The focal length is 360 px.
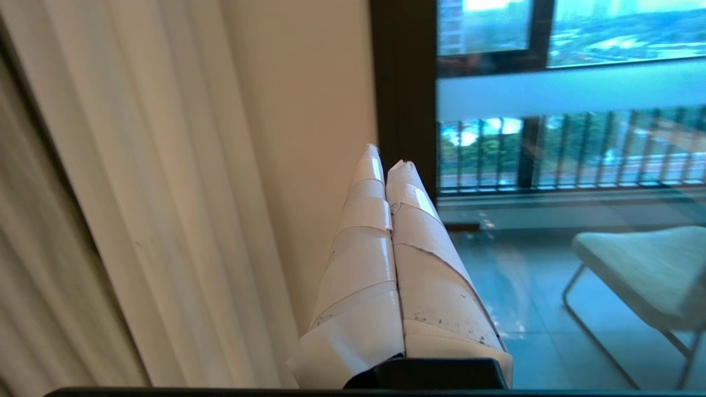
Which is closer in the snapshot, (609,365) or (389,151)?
(389,151)

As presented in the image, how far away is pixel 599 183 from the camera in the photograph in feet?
2.33

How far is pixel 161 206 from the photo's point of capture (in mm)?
446

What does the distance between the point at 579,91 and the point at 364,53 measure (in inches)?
16.22

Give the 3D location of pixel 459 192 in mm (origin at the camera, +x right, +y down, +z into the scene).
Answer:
(216, -29, 730)

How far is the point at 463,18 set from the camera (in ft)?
1.91

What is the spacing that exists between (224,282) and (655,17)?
31.95 inches

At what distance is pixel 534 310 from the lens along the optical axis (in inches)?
34.15

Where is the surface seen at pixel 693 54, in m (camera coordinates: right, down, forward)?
(0.573, -0.257, 0.588)

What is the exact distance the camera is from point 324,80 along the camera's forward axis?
51.9 cm

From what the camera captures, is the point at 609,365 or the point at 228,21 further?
the point at 609,365

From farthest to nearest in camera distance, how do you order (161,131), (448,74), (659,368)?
(659,368), (448,74), (161,131)

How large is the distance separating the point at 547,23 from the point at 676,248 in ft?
1.90

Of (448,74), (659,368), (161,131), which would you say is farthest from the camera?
(659,368)

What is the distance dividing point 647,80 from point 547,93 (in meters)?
0.17

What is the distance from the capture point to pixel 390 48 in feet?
1.86

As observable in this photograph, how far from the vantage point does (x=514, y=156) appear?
0.69m

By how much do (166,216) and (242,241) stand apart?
0.442 feet

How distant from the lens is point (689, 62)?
594 mm

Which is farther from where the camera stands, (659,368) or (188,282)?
(659,368)

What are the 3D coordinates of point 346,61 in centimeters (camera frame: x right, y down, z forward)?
(-1.0, -20.7, 50.5)

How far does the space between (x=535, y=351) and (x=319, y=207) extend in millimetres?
726

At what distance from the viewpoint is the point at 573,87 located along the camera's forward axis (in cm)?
62.8
